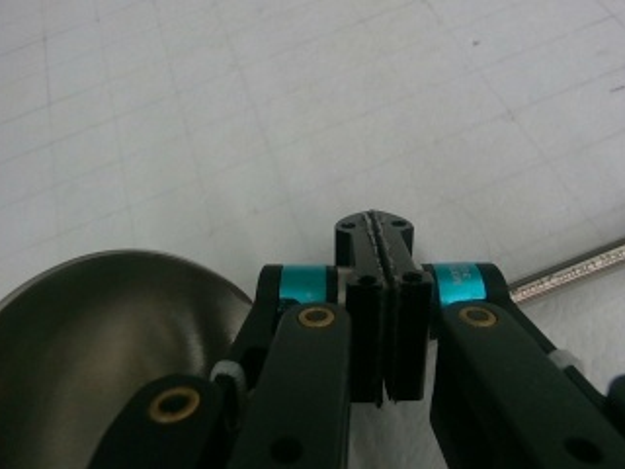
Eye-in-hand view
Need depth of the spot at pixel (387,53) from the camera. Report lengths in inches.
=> 5.6
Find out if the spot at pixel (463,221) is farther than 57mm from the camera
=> yes
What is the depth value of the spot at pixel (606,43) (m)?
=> 0.128
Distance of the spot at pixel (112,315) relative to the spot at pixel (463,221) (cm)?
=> 9.0
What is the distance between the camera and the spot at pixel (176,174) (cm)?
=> 13.6
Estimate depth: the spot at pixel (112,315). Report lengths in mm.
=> 97
